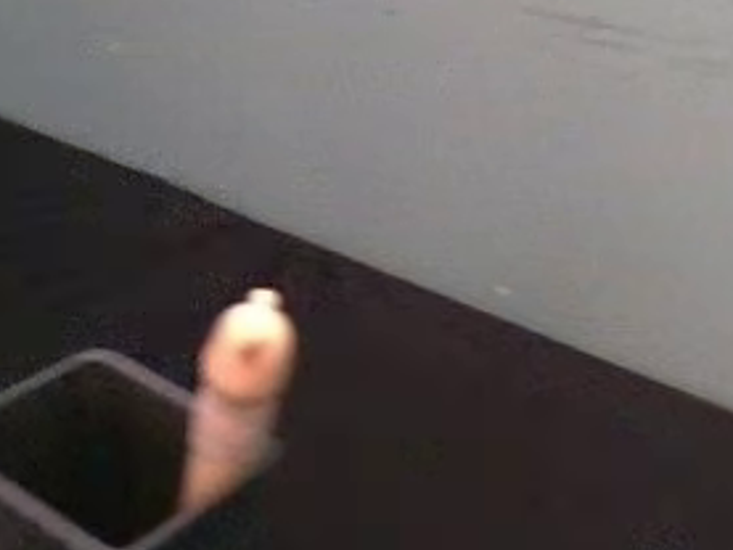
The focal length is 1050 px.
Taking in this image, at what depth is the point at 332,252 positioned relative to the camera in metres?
0.584

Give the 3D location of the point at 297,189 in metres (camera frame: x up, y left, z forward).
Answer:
(0.049, 0.039, 0.603)

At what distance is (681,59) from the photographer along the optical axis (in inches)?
17.33

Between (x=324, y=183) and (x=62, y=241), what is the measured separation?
0.479 feet

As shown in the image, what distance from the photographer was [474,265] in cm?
54.6

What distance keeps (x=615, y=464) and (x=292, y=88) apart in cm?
27.3

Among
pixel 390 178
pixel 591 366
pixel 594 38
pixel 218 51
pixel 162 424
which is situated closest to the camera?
pixel 162 424

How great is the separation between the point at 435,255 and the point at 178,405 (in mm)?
320

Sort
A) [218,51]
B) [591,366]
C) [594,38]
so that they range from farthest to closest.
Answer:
[218,51] > [591,366] > [594,38]

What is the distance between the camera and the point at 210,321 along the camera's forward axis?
51.6 centimetres

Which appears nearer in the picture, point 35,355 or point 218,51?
point 35,355

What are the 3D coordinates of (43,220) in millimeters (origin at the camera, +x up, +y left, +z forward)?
(31, 181, 600)

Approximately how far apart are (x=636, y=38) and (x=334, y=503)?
9.29 inches

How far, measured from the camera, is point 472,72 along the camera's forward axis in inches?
19.89

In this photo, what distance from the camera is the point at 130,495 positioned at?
0.285m

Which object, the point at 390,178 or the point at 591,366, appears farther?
the point at 390,178

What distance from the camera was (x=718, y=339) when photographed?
0.477m

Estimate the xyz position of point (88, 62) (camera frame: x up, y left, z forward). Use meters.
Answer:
(0.135, 0.175, 0.670)

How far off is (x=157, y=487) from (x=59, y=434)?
0.028 m

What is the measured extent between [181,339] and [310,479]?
0.117 m

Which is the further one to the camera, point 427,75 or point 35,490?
point 427,75

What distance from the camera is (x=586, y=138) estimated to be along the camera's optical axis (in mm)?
481

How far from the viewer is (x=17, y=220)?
599mm
